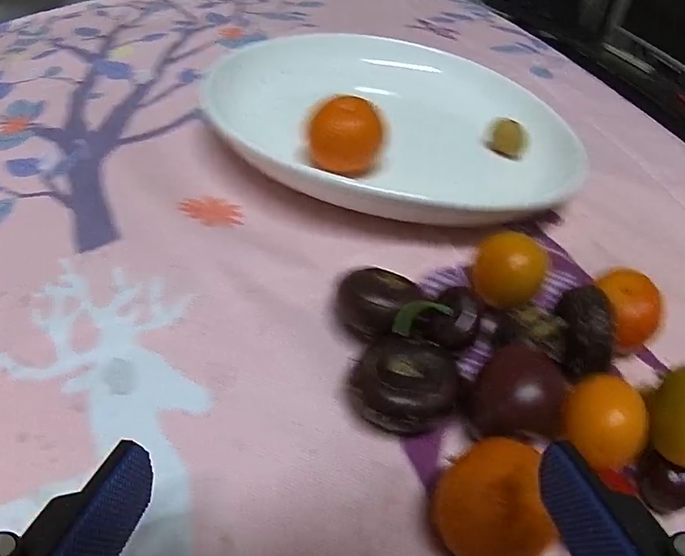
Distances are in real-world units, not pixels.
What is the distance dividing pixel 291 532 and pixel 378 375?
0.201 feet

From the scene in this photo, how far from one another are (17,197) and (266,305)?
16.9 centimetres

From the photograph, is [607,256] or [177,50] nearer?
[607,256]

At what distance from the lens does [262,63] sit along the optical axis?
0.334m

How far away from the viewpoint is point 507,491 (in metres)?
0.122

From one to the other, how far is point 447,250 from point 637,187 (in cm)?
21.2

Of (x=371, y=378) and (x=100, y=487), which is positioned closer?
(x=100, y=487)

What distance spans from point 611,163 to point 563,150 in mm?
84

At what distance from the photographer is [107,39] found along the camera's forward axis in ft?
1.293

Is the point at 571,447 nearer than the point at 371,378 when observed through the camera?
Yes

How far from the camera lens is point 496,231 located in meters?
0.256

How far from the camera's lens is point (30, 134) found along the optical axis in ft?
0.892

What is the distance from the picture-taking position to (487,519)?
0.119 m

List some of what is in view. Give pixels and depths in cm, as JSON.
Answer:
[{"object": "white oval ceramic dish", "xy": [266, 82], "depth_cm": 33.0}, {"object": "round orange mandarin", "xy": [492, 505], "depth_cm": 12.0}, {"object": "small olive-yellow round fruit", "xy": [507, 137], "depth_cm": 30.0}]

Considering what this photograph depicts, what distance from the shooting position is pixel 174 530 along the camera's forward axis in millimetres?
129

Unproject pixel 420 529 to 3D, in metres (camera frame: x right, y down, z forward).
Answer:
(0.026, 0.083, 0.141)

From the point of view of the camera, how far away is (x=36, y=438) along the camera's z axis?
0.140 metres

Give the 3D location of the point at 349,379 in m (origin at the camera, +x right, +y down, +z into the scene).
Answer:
(0.003, 0.039, 0.180)
